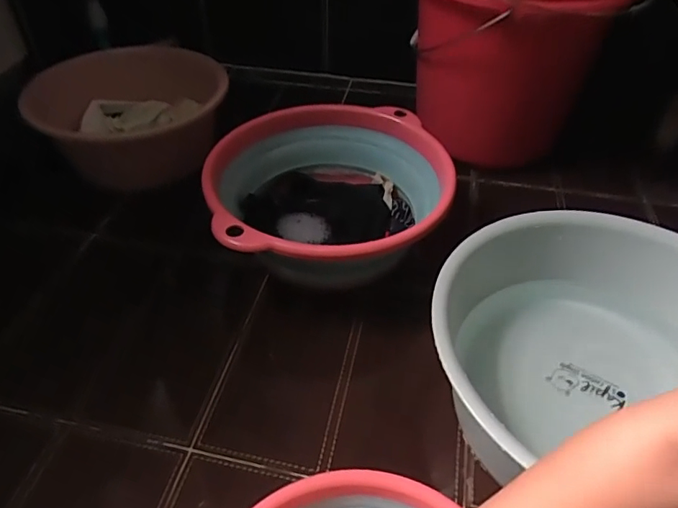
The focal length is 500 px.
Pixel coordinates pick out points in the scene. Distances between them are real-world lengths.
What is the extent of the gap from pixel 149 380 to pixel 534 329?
0.72 metres

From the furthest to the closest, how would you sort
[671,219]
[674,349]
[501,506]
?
[671,219], [674,349], [501,506]

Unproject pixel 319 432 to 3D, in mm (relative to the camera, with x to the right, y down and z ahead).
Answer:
(-31, 277, 775)

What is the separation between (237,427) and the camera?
0.76 meters

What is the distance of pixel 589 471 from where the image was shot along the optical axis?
1.062 feet

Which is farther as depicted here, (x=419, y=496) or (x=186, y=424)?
(x=186, y=424)

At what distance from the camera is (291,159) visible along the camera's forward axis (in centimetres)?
86.2

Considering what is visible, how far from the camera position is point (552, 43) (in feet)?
2.64

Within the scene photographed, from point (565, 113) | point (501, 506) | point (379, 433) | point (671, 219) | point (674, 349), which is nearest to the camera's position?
point (501, 506)

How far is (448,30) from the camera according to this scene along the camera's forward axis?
0.78 meters

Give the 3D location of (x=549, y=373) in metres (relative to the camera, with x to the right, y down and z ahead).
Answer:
(0.261, 0.147, 0.618)

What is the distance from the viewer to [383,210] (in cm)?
79.9

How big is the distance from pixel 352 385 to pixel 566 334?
302 millimetres

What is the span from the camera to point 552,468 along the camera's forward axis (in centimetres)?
34.0

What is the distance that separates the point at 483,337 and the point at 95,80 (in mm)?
861

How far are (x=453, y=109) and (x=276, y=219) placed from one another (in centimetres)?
45.3

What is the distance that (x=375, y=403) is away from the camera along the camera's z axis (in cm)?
74.0

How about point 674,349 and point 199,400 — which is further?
point 199,400

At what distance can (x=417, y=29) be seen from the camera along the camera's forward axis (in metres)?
0.96

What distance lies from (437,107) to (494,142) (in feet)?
0.58

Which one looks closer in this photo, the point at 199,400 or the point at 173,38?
the point at 199,400

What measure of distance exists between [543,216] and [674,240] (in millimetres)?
153

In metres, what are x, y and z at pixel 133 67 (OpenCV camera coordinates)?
(-0.400, -0.363, 0.972)
